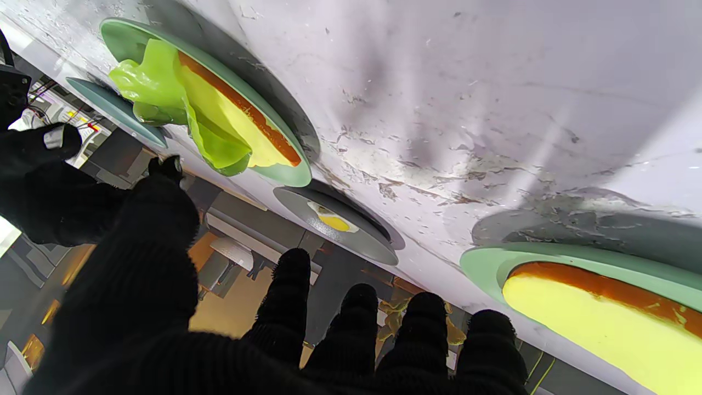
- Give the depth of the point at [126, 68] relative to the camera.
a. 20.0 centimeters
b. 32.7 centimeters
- a
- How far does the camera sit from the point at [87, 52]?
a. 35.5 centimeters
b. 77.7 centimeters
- a
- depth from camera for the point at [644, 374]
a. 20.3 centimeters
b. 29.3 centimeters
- a
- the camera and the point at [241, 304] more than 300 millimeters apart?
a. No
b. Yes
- b
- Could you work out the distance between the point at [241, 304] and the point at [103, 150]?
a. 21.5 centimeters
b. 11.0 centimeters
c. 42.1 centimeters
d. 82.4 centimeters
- d
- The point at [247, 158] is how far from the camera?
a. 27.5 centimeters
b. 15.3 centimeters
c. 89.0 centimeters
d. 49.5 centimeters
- a
